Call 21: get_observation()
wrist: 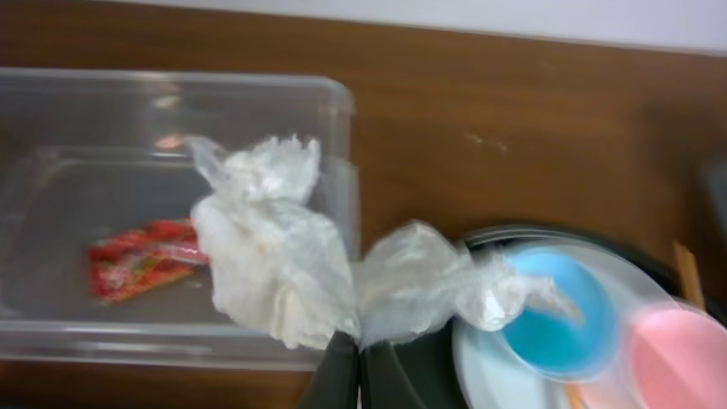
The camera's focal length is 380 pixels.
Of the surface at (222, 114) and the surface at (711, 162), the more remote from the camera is the surface at (711, 162).
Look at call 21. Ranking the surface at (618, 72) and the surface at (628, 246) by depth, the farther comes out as the surface at (618, 72).
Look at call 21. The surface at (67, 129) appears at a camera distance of 0.348 meters.
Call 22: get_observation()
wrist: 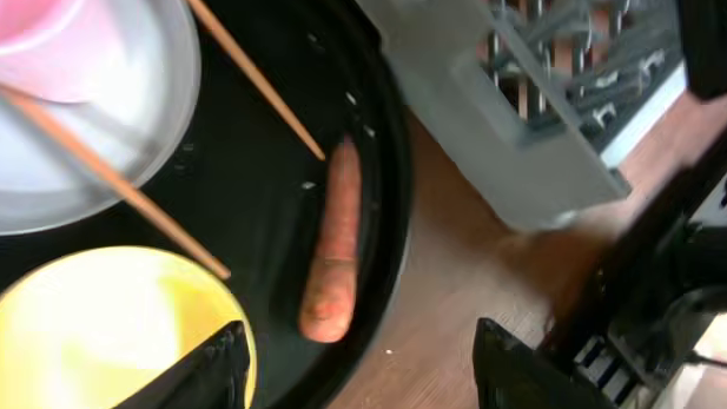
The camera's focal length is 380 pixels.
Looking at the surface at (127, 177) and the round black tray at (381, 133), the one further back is the round black tray at (381, 133).
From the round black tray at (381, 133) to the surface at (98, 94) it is 0.170 meters.
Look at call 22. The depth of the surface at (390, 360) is 0.257 meters.
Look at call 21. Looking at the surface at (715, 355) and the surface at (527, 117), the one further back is the surface at (527, 117).
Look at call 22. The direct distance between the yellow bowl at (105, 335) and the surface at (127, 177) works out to 0.089 meters.
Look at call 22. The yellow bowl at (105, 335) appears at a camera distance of 0.210 meters.
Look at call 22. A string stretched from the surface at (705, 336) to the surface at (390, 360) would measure 0.279 meters.
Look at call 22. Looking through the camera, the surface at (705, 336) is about 0.321 meters away.
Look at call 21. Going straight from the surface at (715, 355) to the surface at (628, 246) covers 0.111 meters.
